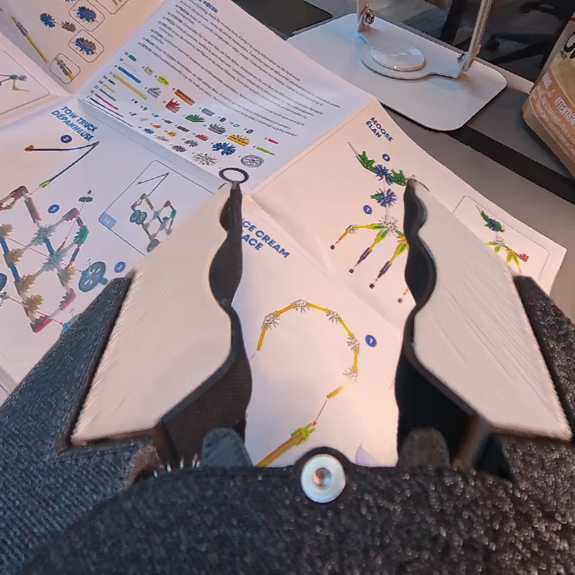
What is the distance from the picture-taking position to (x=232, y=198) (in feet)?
0.405

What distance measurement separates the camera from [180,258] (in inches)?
3.92

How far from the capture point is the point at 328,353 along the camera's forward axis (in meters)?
0.227

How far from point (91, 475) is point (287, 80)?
0.372 m

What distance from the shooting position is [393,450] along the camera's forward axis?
20.4 centimetres

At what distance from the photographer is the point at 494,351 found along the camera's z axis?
0.073 metres

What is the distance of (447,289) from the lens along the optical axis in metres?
0.086

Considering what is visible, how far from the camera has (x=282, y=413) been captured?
8.30 inches

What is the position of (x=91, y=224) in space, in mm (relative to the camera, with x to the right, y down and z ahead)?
(-126, -45, 268)

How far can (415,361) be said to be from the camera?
0.238 ft

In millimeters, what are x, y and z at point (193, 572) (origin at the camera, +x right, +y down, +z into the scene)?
(-10, 30, 51)

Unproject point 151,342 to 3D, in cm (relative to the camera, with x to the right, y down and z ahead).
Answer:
(-2.5, 0.9, 8.1)

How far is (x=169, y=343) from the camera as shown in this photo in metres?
0.080

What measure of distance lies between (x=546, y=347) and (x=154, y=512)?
6.9cm
